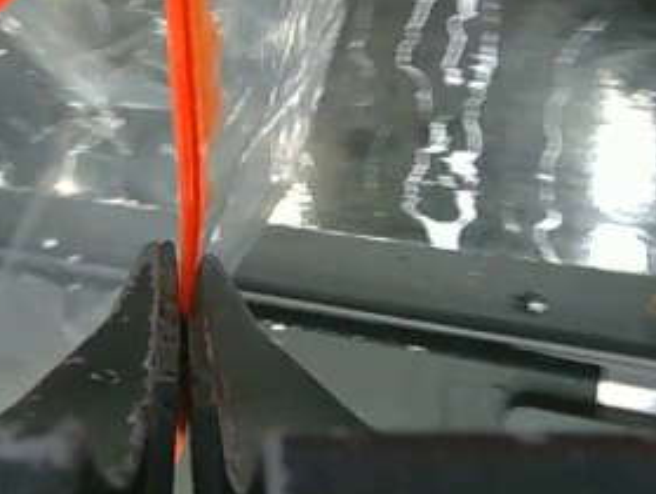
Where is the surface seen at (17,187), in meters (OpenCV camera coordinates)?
(-0.143, -0.027, 0.409)

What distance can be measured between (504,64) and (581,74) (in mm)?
25

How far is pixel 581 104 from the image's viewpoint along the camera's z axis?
0.319 m

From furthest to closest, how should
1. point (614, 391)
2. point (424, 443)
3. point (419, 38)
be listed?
point (614, 391) > point (419, 38) > point (424, 443)

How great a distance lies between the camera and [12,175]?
407 mm

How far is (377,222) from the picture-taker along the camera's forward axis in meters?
0.359

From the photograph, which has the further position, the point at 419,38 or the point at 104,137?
the point at 104,137

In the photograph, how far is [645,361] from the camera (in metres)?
0.362

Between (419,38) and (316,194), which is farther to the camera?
(316,194)

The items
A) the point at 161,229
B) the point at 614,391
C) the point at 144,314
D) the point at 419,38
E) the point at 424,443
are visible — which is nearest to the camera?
the point at 424,443

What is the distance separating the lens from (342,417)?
8.7 centimetres

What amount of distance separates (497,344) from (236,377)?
0.289 metres

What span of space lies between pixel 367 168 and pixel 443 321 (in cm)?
7.2

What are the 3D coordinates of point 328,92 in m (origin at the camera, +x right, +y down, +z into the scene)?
(0.000, -0.058, 0.344)

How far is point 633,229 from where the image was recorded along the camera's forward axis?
0.331 metres

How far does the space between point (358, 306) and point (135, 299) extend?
10.62 inches

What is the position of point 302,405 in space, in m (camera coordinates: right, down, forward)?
(-0.003, 0.015, 0.089)

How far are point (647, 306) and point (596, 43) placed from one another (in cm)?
10.3

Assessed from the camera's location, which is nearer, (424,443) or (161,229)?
(424,443)

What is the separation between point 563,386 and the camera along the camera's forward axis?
36.1 centimetres

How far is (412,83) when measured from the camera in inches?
13.11

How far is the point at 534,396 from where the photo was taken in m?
0.365
